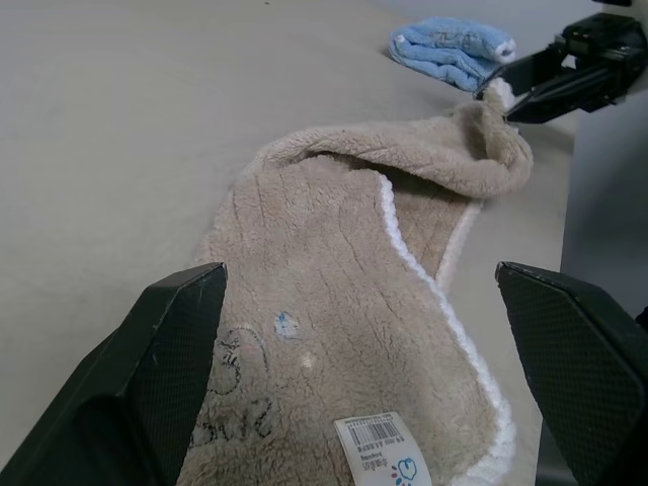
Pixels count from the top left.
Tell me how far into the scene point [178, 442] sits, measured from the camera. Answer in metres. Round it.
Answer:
Depth: 0.07 m.
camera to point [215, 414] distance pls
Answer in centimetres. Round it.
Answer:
That's 13 cm.
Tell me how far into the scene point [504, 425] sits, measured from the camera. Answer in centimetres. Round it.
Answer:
Its depth is about 16 cm.
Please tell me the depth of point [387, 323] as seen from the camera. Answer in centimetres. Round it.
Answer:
I'd estimate 18 cm.
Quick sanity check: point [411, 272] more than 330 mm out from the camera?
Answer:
nope
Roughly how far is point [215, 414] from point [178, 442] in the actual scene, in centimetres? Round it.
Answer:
Just about 6 cm.
